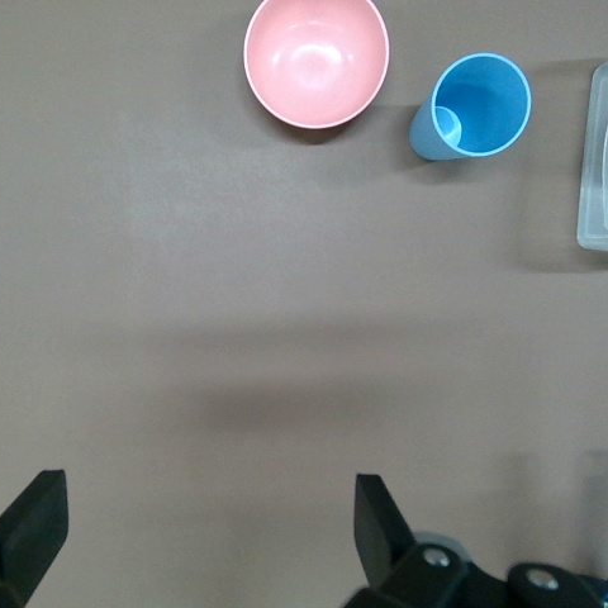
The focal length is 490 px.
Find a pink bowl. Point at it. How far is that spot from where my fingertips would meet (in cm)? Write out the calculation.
Where the fingertips would meet: pixel (215, 484), depth ≈ 16.4 cm
Pink bowl: pixel (316, 53), depth ≈ 48.9 cm
Ahead = object depth − fingertip depth = 48.9 − 16.4 = 32.5 cm
Right of the fingertips ≈ 7.9 cm
Down from the fingertips ≈ -31.3 cm
Total distance = √(ahead² + right² + down²) = √(32.5² + 7.9² + (-31.3)²) = 45.8 cm
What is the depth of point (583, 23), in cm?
49.4
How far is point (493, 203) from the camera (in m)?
0.519
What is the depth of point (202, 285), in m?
0.536
